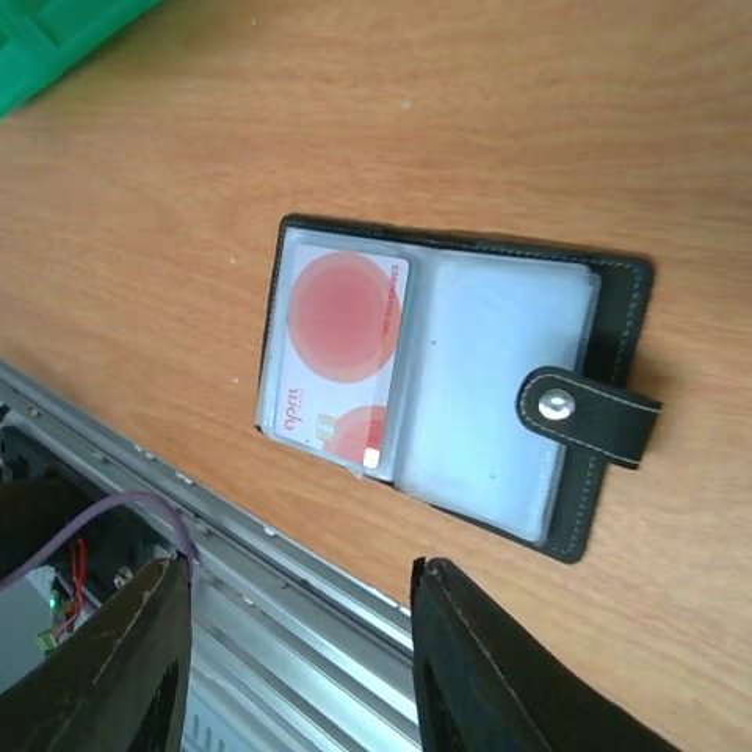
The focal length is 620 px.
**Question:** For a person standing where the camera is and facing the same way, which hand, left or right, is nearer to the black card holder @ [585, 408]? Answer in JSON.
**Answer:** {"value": "right"}

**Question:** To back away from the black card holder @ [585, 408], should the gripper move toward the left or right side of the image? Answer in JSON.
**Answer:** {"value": "left"}

